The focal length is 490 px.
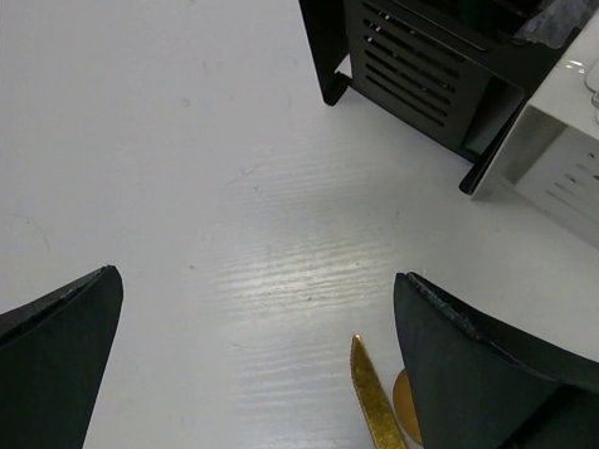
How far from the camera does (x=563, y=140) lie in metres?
0.185

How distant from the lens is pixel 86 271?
1.076ft

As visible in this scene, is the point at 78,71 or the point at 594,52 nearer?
the point at 594,52

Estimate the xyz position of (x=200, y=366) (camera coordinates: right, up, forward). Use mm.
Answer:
(-61, -88, 302)

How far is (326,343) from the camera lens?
0.292 metres

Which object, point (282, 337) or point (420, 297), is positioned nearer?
point (420, 297)

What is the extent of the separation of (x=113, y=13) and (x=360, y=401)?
0.328m

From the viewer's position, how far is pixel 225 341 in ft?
0.992

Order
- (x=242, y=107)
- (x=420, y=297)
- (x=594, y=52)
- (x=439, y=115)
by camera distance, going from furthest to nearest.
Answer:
(x=242, y=107), (x=439, y=115), (x=594, y=52), (x=420, y=297)

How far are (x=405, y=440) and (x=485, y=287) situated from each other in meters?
0.096

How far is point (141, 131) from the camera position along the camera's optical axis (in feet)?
1.123

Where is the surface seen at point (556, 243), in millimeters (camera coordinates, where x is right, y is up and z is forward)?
(144, -11, 282)

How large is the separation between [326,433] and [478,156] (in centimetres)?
18.0

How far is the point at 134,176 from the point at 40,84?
0.116 metres

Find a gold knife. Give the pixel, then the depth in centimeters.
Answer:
(383, 432), 27.6 centimeters

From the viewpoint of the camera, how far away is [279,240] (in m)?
0.310

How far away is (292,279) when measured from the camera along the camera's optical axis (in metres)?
0.303

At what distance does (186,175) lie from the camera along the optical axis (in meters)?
0.329
